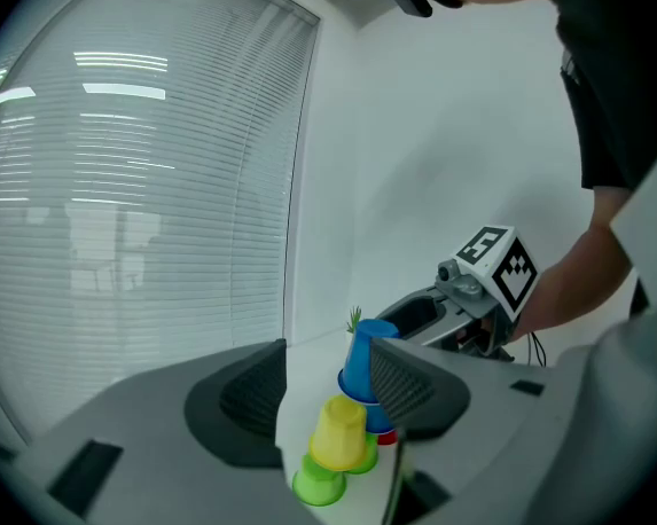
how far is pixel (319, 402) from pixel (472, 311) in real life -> Roughly 351 millimeters
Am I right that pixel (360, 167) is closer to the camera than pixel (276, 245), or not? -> No
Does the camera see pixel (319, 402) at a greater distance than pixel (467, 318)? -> Yes
